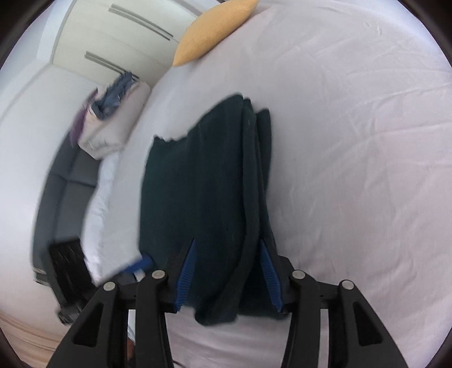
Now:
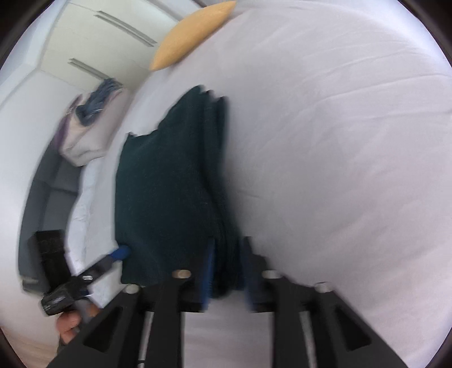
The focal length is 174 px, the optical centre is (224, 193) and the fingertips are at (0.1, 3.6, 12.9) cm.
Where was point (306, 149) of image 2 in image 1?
[359, 190]
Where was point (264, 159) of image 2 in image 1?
[316, 192]
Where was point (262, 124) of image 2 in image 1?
[312, 150]
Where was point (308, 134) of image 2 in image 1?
[362, 172]
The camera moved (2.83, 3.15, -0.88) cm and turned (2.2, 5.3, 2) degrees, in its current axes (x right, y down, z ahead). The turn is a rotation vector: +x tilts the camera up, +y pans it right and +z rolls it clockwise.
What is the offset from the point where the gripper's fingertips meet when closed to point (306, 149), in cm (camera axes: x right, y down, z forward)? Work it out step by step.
Match in image 1: (359, 190)
Lens distortion: too large to triangulate
Depth by eye ~ 11.5 cm
Right of the camera ~ 6.0 cm
Down from the camera ~ -3.2 cm
Offset = (right, down, depth) - fingertips = (6.0, -3.2, 11.5) - (0.1, 3.6, 12.9) = (5.9, -6.8, -1.4) cm
If I closed now, would that point be between the fingertips? no
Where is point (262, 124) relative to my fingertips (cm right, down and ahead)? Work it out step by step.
Match in image 1: (312, 150)
Lens distortion: noticeable, but triangulation still works here
Without the rotation = (312, 150) rotated by (-2.2, -5.3, -2) degrees = (291, 156)
Parallax in y = 156 - 124 = 32 px
Pixels from centre = 156 - 193 = -37 px
Depth = (focal length * move down - pixels from centre * move ahead) / parallax = (174 * 3.15 - (-37) * (-0.88)) / 32 = (548.1 - 32.56) / 32 = 515.54 / 32 = 16.1 cm
Right of the camera ~ 3.8 cm
Down from the camera ~ -6.9 cm
Offset = (right, down, depth) - fingertips = (3.8, -6.9, 16.1) - (0.1, 3.6, 12.9) = (3.7, -10.5, 3.2) cm
If I closed now, would that point be between the fingertips? no
